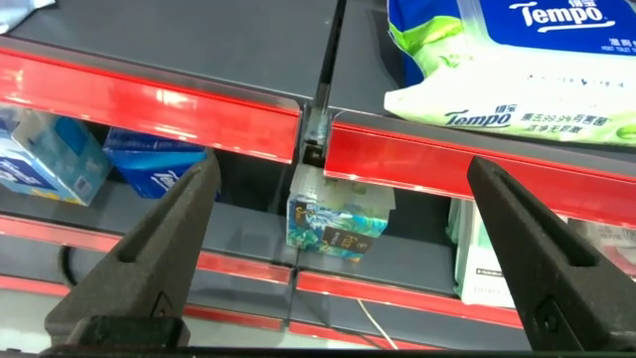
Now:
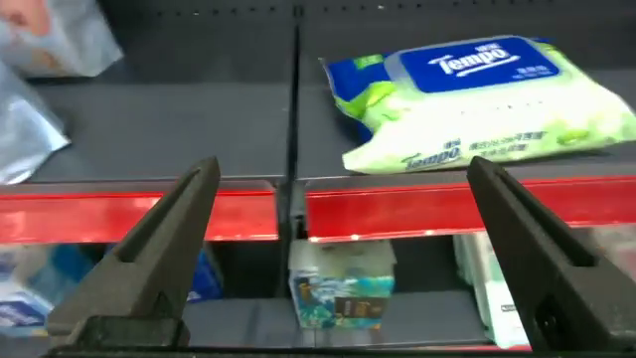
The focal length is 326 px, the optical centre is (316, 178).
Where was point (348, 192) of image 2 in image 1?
[377, 133]
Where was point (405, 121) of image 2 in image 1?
[464, 71]
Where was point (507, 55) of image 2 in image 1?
[603, 18]
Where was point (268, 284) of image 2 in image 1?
[265, 199]
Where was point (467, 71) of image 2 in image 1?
[551, 27]
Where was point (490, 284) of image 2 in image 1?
[473, 248]
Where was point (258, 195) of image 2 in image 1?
[279, 113]
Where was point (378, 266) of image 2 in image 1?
[375, 207]
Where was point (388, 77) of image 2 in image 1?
[458, 13]
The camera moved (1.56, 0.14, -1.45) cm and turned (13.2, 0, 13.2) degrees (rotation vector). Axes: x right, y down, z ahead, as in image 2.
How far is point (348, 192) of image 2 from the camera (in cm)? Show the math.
Match in image 1: (377, 133)
Lens distortion: small
Without the rotation = (377, 133) rotated by (-13.2, 0, -13.2) degrees = (373, 195)
Shift in x = 373 - 348 = 25 px
Pixels from centre = 373 - 316 = 57 px
Depth = (focal length * move right - pixels from centre * move ahead) / shift = (326 * 1.56 - 57 * (-1.45)) / 25 = (508.56 - (-82.65)) / 25 = 591.21 / 25 = 23.6 cm
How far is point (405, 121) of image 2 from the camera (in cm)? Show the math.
Match in image 1: (464, 71)
Lens distortion: small
Without the rotation = (464, 71) rotated by (-13.2, 0, -13.2) degrees = (437, 120)
Shift in x = 437 - 405 = 32 px
Pixels from centre = 437 - 316 = 121 px
Depth = (focal length * move right - pixels from centre * move ahead) / shift = (326 * 1.56 - 121 * (-1.45)) / 32 = (508.56 - (-175.45)) / 32 = 684.01 / 32 = 21.4 cm
